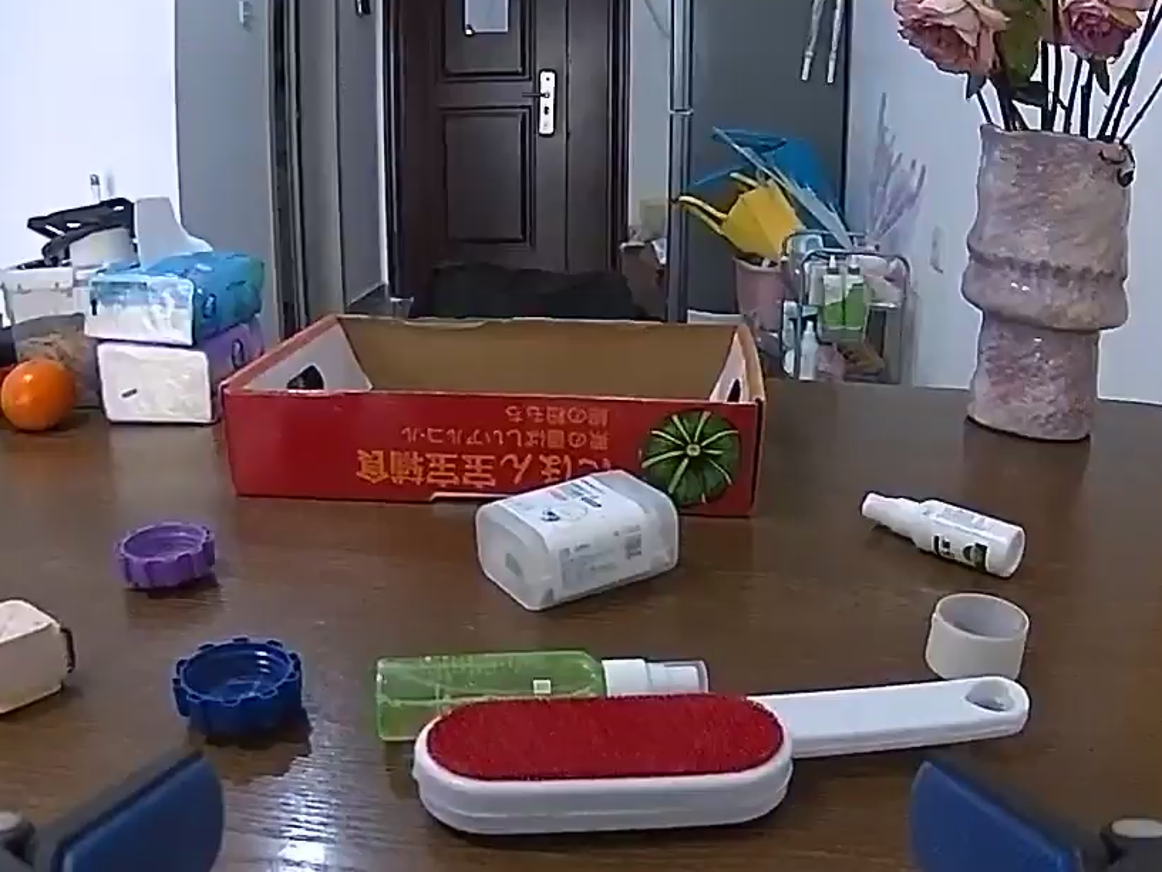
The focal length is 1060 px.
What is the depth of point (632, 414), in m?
0.61
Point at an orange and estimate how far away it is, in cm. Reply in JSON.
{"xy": [41, 391], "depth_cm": 77.9}
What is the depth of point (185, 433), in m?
0.78
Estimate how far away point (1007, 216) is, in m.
0.74
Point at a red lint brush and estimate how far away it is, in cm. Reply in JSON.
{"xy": [515, 764], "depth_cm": 35.0}
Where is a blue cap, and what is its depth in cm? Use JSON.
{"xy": [231, 687], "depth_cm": 42.5}
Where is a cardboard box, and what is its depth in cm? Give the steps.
Position in the image: (406, 411)
Edge pixels: (224, 401), (762, 421)
Size in the image = sqrt((762 - 224)^2 + (421 - 401)^2) = 538 px
True size ≈ 32.4 cm
Distance from the camera = focal length * true size / size in the image = 1060 * 32.4 / 538 = 63.8 cm
